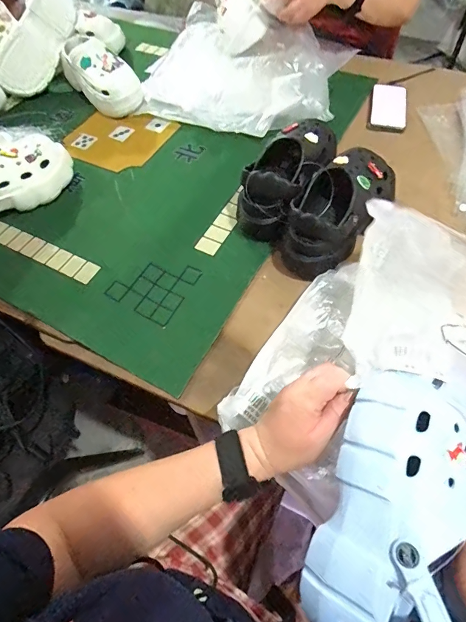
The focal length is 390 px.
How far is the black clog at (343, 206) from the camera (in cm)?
61.8
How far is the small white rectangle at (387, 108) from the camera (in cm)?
83.0
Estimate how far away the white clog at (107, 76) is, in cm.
88.5
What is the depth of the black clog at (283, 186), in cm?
66.6
